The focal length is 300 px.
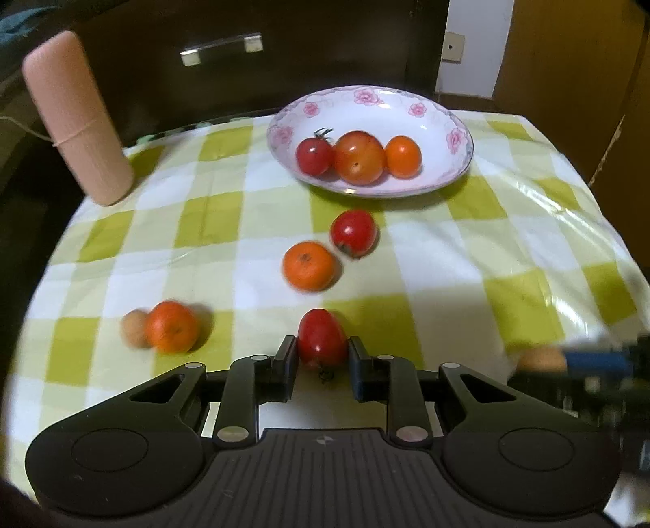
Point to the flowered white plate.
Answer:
(406, 110)

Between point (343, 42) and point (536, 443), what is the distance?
400mm

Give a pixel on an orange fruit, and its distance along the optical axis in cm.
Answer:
(402, 156), 22.5 cm

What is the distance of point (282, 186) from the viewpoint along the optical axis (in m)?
0.256

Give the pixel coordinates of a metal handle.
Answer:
[222, 49]

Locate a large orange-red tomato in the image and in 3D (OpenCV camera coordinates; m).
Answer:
[360,157], at (0.027, -0.089, 0.218)

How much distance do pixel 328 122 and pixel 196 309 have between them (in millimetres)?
228

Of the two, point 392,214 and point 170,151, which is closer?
point 392,214

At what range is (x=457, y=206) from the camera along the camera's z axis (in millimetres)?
236

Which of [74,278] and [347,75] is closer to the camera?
[74,278]

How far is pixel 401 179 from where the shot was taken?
24.5cm

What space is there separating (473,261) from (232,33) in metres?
0.345

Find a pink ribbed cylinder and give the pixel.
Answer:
[77,118]

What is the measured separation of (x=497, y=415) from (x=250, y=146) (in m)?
0.311

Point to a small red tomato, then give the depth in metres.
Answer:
(314,156), 0.219 metres

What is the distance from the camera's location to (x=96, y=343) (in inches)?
6.89

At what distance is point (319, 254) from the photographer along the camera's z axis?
0.601ft

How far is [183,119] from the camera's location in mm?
332

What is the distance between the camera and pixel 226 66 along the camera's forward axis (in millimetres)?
288

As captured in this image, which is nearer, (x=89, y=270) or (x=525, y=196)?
(x=89, y=270)

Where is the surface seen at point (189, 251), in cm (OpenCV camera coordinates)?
(-10.5, -1.9, 22.0)

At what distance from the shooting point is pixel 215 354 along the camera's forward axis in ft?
0.577

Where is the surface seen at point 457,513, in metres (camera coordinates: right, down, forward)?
(0.023, 0.041, 0.036)
